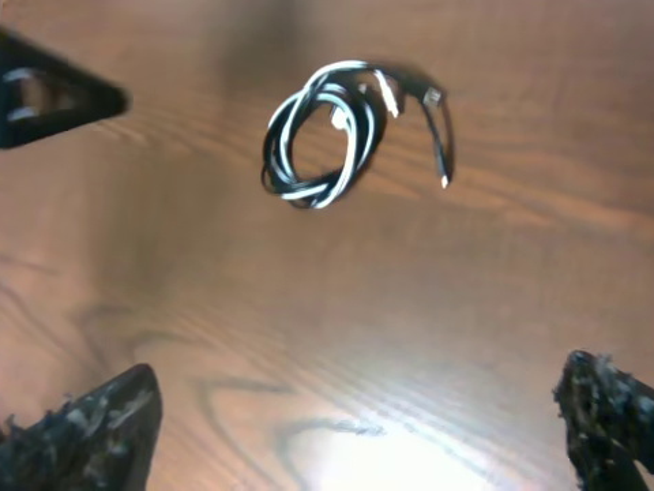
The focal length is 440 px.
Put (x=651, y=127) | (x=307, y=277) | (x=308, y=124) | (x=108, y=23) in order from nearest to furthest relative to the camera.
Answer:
(x=651, y=127), (x=307, y=277), (x=308, y=124), (x=108, y=23)

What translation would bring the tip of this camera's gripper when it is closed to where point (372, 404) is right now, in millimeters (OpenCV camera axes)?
(31, 87, 243)

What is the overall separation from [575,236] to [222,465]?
343 mm

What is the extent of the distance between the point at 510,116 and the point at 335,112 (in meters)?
0.151

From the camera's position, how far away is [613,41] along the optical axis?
0.304 metres

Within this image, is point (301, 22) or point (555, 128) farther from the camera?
point (301, 22)

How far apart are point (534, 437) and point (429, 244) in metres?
0.150

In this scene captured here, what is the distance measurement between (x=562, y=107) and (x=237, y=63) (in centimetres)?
33.3

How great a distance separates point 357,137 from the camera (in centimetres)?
37.3

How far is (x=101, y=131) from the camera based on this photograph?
580mm

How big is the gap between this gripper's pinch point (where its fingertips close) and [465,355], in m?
0.241

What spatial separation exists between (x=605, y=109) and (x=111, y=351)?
0.514 metres

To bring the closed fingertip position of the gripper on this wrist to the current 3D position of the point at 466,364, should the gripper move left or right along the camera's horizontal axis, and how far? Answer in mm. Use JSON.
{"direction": "right", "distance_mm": 95}

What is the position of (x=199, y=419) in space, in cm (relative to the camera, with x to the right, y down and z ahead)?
(-11.7, 16.0, 41.4)

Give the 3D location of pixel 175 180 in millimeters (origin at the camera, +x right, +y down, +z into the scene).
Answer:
(-166, -71, 494)

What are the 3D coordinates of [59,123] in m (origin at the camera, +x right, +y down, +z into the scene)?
(-0.161, -0.074, 0.272)

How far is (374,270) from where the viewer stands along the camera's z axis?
1.178 ft

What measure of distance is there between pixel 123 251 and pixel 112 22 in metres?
0.340

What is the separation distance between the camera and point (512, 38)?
0.341 metres

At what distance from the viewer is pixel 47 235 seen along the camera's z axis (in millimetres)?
591

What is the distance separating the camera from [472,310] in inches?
12.44

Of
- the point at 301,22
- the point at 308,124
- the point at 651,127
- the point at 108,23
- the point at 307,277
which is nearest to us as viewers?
the point at 651,127

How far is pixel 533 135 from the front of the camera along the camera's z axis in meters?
0.319

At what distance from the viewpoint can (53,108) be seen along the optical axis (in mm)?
269

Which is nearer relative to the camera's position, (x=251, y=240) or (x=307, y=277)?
(x=307, y=277)

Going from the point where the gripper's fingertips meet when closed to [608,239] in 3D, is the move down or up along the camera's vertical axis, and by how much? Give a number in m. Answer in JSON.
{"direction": "up", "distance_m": 0.038}

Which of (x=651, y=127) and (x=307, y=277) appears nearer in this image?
(x=651, y=127)
